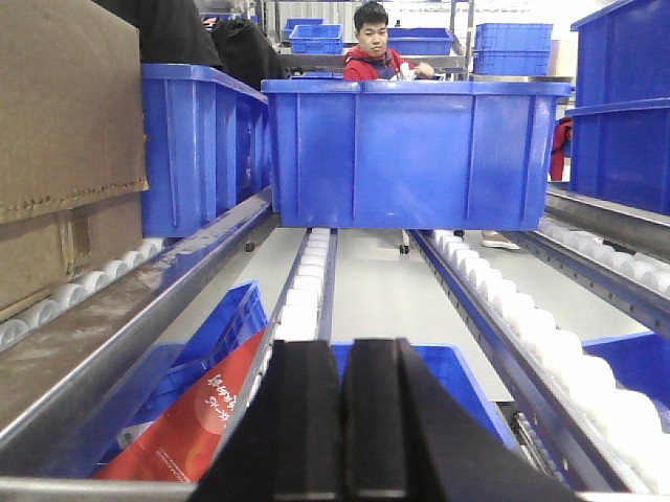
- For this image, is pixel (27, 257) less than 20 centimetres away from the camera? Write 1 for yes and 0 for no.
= 0
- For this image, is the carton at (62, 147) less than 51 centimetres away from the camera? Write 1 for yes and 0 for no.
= 1
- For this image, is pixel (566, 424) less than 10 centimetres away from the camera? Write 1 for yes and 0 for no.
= 0
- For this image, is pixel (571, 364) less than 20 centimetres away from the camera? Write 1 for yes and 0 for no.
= 0
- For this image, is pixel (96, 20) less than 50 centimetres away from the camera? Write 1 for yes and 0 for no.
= 1
